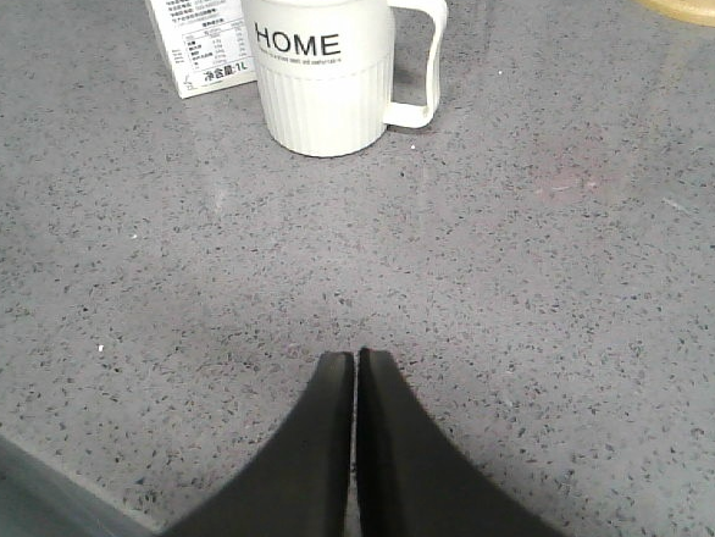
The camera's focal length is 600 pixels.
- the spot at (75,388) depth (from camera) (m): 0.253
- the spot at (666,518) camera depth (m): 0.215
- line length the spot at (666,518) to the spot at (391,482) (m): 0.188
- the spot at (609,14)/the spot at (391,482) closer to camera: spot at (391,482)
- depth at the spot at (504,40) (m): 0.420
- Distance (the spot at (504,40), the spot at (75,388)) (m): 0.348
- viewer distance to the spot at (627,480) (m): 0.223
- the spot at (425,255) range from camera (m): 0.295
